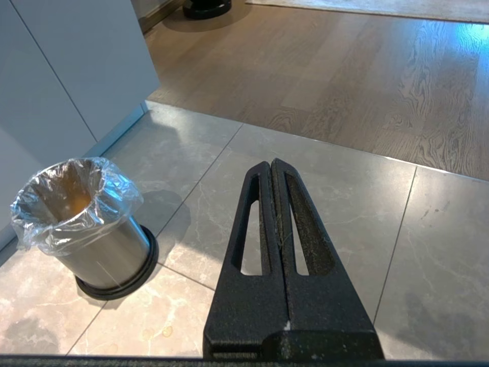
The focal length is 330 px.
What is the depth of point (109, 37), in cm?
98.1
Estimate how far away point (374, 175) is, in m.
0.954
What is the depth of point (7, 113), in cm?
80.8
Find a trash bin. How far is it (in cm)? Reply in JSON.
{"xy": [80, 224], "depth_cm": 62.4}
